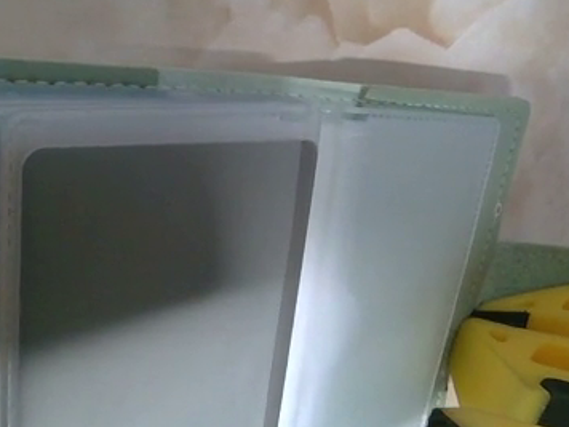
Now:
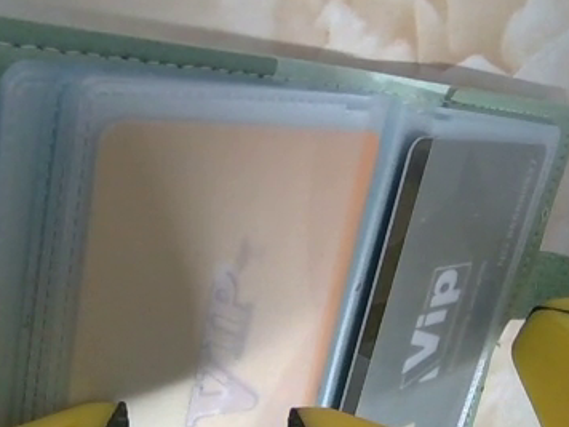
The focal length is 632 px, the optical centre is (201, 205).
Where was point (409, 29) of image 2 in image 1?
[321, 4]
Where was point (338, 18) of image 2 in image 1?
out of view
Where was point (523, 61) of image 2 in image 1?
[458, 32]
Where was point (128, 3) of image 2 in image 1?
out of view
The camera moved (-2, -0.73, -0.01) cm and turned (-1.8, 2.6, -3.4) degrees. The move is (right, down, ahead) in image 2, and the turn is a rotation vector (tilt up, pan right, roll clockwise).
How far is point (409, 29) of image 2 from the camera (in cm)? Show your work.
Same point in image 1: (321, 4)
Lens distortion: small
With the camera's turn undone = (321, 4) rotated by (1.8, -2.6, 3.4) degrees = (305, -10)
Disparity in x = 305 - 409 = -104 px
Pixels from centre = 305 - 201 = 104 px
Depth = (focal length * move right - pixels from centre * move ahead) / disparity = (632 * (-2) - 104 * (-0.01)) / (-104) = (-1264 - (-1.04)) / (-104) = -1262.96 / (-104) = 12.1 cm
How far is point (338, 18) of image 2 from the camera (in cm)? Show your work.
Same point in image 1: out of view, so can't triangulate
Estimated depth: about 10.9 cm
